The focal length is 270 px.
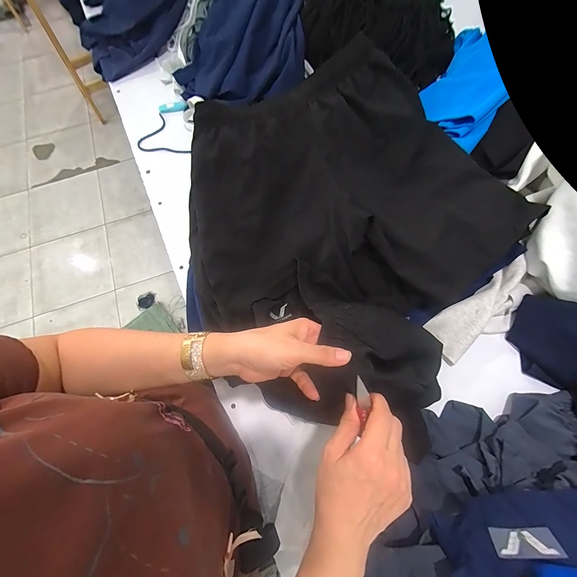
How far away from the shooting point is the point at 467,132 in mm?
532

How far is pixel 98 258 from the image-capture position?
140.7cm

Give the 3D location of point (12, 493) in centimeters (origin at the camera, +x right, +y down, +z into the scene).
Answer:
(-14.1, 10.5, 13.9)

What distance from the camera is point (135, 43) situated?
2.443 ft

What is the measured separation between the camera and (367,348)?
11.28 inches

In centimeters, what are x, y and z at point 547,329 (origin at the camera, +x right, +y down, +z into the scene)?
(43.1, 6.9, 45.4)

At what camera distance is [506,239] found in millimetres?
430

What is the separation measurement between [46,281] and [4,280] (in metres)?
0.173

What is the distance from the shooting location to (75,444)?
0.553ft

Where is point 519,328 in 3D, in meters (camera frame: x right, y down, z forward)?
(0.399, 0.068, 0.471)

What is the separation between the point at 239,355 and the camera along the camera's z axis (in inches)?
10.37

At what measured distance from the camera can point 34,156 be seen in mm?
1527

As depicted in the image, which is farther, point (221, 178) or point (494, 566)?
point (221, 178)

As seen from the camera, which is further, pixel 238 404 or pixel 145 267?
pixel 145 267

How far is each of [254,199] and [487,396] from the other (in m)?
0.514

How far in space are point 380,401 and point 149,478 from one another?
0.205 meters

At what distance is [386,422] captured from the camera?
0.825 ft

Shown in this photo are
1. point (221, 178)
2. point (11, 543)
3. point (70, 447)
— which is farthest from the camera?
point (221, 178)

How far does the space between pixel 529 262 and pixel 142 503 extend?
59.6cm

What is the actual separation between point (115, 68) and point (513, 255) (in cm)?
110.2

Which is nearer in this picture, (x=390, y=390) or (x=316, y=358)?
(x=316, y=358)

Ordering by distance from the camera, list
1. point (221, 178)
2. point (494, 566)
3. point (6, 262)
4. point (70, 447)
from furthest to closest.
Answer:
point (6, 262)
point (221, 178)
point (494, 566)
point (70, 447)

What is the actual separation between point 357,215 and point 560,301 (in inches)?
14.46
